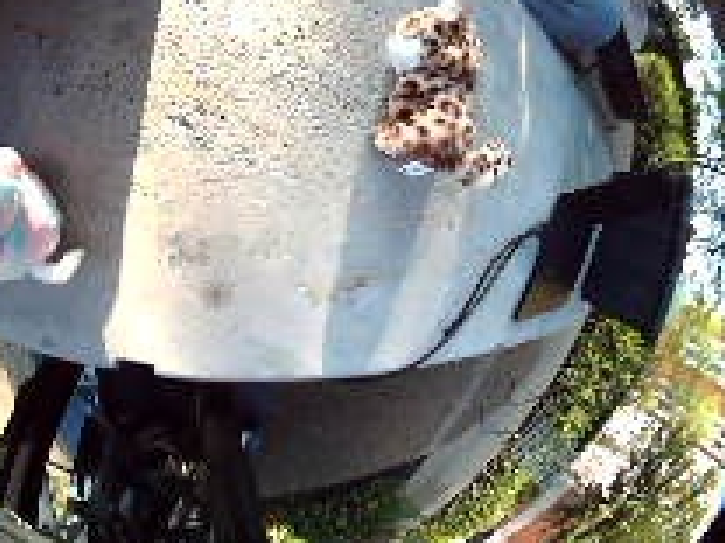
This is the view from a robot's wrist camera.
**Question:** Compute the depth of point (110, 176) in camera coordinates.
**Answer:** 11.9 cm

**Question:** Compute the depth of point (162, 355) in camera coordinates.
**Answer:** 19.3 cm

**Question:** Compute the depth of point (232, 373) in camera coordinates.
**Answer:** 23.7 cm

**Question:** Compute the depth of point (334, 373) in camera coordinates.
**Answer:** 30.4 cm

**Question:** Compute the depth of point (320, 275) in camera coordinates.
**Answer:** 23.5 cm

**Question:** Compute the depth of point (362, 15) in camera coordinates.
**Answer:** 15.5 cm

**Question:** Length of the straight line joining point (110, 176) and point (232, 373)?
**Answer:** 20.5 cm

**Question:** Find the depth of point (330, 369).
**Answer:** 29.8 cm

